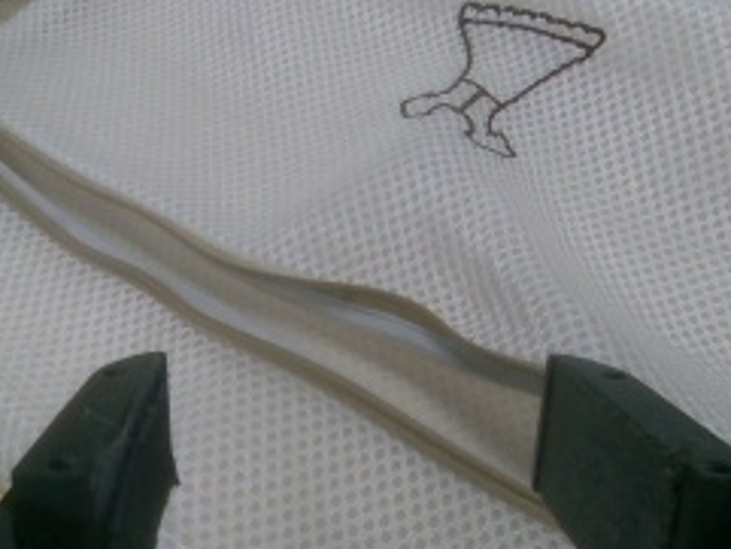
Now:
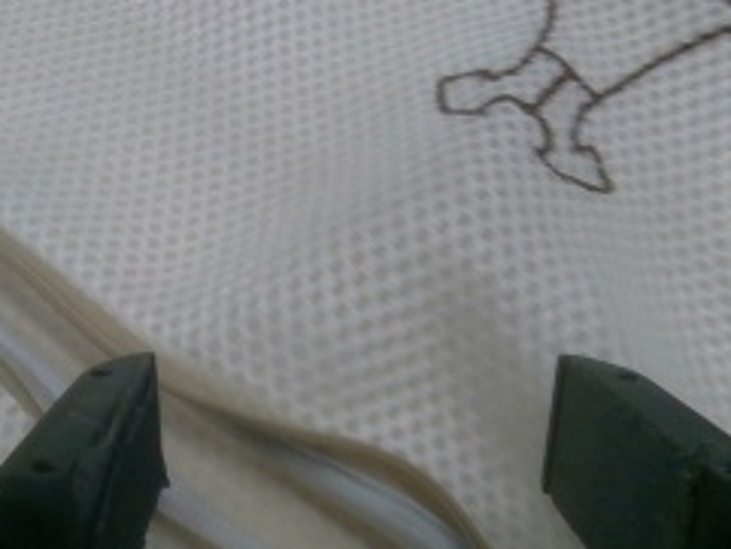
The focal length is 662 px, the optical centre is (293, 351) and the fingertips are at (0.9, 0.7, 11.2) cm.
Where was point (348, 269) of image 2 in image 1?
[358, 211]
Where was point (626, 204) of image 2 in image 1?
[525, 164]
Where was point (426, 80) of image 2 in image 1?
[392, 99]
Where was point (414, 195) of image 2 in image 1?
[393, 164]
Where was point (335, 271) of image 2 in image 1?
[350, 212]
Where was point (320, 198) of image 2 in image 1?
[333, 169]
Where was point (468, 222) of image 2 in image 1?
[427, 179]
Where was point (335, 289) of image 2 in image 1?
[351, 222]
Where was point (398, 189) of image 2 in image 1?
[383, 161]
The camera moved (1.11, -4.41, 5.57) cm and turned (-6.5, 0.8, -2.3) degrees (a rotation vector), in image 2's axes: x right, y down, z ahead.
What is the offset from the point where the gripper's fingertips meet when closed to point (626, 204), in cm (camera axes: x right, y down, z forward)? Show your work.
Same point in image 1: (525, 164)
Lens distortion: small
Without the rotation = (525, 164) rotated by (6.5, -0.8, 2.3) degrees = (533, 91)
Shift in y = 91 - 204 = -113 px
Pixels from centre = 91 - 351 = -260 px
Depth = (focal length × move down - pixels from centre × move ahead) / shift = (662 × (-4.41) - (-260) × 5.57) / (-113) = (-2919.42 - (-1448.2)) / (-113) = -1471.22 / (-113) = 13.0 cm
Right of the camera = (x - centre x) × depth / focal length = (626 - 293) × 13.0 / 662 = 6.5 cm
Down from the camera = (y - centre y) × depth / focal length = (204 - 351) × 13.0 / 662 = -2.9 cm
Offset = (right, down, depth) - fingertips = (6.5, -2.9, 13.0) - (0.9, 0.7, 11.2) = (5.6, -3.6, 1.8) cm
Between the fingers? no
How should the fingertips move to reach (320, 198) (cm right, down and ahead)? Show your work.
Same point in image 1: (333, 169)
Lens distortion: small
Without the rotation = (333, 169) rotated by (6.5, -0.8, 2.3) degrees = (334, 87)
Shift in y = 87 - 198 = -111 px
Pixels from centre = 87 - 351 = -264 px
Depth = (focal length × move down - pixels from centre × move ahead) / shift = (662 × (-4.41) - (-264) × 5.57) / (-111) = (-2919.42 - (-1470.48)) / (-111) = -1448.94 / (-111) = 13.1 cm
Right of the camera = (x - centre x) × depth / focal length = (320 - 293) × 13.1 / 662 = 0.5 cm
Down from the camera = (y - centre y) × depth / focal length = (198 - 351) × 13.1 / 662 = -3.0 cm
Offset = (right, down, depth) - fingertips = (0.5, -3.0, 13.1) - (0.9, 0.7, 11.2) = (-0.4, -3.7, 1.9) cm
Between the fingers? no
